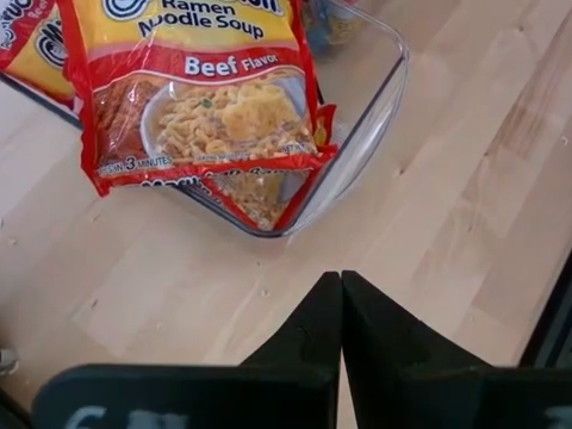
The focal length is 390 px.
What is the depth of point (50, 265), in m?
0.286
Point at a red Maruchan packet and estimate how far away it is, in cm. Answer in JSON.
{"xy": [191, 70], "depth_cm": 19.9}
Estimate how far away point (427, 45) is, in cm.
36.0
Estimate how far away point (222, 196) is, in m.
0.216
